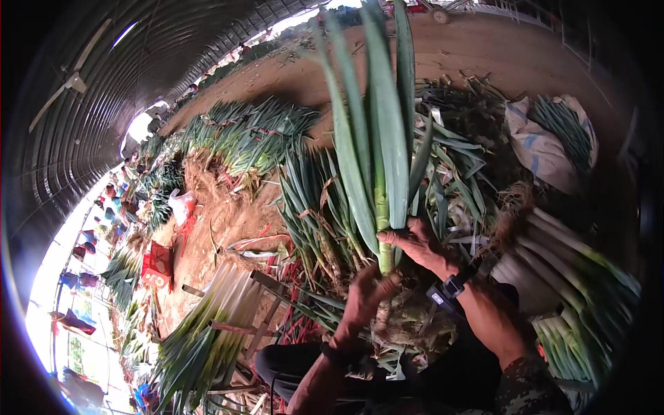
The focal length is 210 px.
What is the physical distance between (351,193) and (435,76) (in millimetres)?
2947

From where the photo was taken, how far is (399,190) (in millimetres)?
339

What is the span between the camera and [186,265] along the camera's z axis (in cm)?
147.2

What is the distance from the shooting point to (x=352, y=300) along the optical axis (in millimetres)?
386

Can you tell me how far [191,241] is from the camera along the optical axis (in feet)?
5.208

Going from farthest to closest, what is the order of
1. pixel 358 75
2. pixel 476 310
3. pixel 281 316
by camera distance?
pixel 281 316 > pixel 358 75 > pixel 476 310

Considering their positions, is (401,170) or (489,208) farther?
(489,208)

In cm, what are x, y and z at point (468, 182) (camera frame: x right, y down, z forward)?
(56.9, -9.6, 72.8)

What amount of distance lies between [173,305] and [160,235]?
1.172 metres

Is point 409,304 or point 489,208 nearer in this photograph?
point 409,304

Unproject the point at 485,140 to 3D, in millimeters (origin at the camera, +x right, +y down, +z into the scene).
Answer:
(806, -339, 835)

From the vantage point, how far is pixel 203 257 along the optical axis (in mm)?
1432

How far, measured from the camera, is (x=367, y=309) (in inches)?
14.18

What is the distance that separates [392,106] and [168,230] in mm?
2636

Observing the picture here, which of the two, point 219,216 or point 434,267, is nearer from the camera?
point 434,267

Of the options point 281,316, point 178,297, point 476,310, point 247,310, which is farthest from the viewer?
point 178,297

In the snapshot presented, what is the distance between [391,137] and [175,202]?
7.430ft

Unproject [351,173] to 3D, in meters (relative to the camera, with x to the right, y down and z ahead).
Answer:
(0.038, -0.055, 0.355)

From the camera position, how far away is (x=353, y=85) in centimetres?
32.9

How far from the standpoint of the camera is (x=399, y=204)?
0.347 m

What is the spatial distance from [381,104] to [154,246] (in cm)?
224.5

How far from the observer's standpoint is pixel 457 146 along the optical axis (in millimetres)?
736

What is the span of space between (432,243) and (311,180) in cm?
83.5
